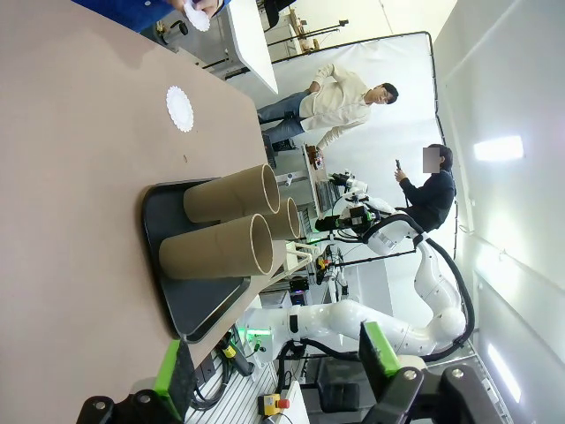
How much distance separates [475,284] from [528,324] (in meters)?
1.499

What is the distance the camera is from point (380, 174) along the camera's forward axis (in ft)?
10.678

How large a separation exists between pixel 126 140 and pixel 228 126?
0.432 meters

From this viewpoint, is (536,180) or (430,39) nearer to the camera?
(536,180)

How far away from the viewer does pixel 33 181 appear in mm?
264

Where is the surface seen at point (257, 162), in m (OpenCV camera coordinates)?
(-0.075, -0.168, 1.015)

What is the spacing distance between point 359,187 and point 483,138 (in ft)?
6.024

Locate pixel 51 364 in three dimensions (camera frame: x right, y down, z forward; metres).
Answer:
(-0.232, 0.151, 0.239)

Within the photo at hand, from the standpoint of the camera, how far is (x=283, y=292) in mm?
2453

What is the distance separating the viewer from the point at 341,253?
3.268 m

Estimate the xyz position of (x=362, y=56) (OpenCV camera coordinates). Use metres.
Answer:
(0.769, -1.491, 2.697)

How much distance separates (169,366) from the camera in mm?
103

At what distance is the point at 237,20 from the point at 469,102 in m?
3.190

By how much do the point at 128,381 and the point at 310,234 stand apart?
2236 mm

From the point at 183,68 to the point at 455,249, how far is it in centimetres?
417.2

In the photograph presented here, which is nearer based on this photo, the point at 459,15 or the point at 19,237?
the point at 19,237

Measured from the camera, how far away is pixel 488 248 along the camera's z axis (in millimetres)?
3230

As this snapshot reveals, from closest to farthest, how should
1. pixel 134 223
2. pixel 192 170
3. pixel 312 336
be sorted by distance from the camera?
pixel 134 223, pixel 192 170, pixel 312 336

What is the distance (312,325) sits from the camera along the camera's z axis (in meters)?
0.974

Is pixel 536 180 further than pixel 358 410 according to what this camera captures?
No

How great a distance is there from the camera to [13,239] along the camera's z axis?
0.231m

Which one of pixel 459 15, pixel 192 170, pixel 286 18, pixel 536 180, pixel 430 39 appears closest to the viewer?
pixel 192 170

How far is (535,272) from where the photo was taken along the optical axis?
2204 millimetres
